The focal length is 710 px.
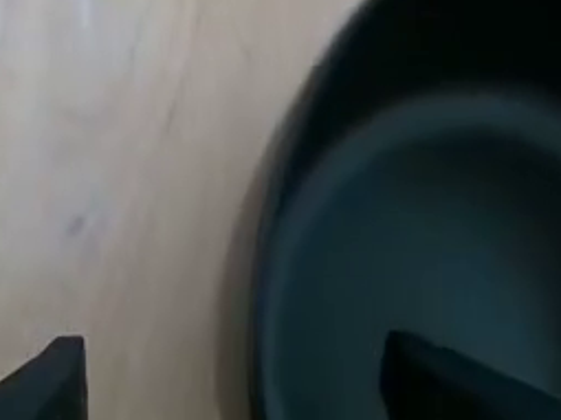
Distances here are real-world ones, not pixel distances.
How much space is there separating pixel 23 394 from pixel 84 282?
6.0 cm

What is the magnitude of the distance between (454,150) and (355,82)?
0.033 metres

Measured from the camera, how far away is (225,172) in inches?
6.13

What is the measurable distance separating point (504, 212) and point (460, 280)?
1.9cm

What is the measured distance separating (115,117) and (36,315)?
4.5 centimetres

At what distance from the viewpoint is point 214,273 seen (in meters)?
0.150

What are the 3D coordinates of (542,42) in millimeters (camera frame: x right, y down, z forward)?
(52, -34, 155)

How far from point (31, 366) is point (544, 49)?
121mm

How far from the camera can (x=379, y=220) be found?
0.158 meters

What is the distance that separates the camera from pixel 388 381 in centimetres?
11.0

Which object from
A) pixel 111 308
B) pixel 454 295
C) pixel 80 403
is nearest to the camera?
pixel 80 403

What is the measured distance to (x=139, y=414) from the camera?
13.8 cm

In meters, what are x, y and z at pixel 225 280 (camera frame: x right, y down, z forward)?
(-0.012, 0.015, 0.151)

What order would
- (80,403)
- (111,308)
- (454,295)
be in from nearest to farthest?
(80,403), (111,308), (454,295)

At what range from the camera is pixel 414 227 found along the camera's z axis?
0.162 m

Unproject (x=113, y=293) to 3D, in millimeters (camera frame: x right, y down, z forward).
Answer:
(-34, 17, 141)

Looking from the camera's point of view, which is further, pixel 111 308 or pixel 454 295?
pixel 454 295

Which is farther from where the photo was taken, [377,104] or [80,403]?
[377,104]

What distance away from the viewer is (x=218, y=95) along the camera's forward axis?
159 millimetres

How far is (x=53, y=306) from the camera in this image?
0.444ft

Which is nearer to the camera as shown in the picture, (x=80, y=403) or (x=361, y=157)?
(x=80, y=403)

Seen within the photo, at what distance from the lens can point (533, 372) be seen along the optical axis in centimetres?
16.8
